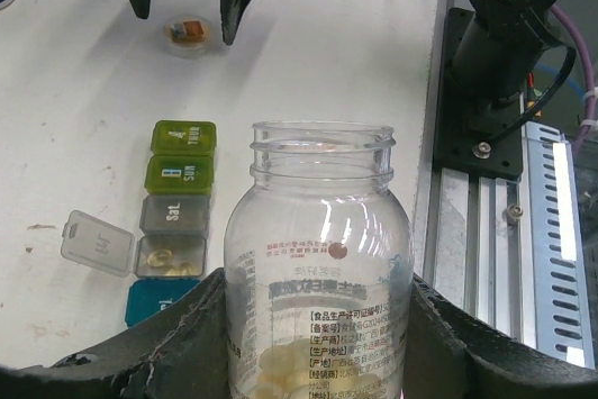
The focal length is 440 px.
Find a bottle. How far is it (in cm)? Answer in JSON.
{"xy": [319, 257], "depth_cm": 9.8}
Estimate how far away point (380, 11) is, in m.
0.42
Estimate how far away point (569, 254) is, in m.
0.32
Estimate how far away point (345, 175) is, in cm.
10.0
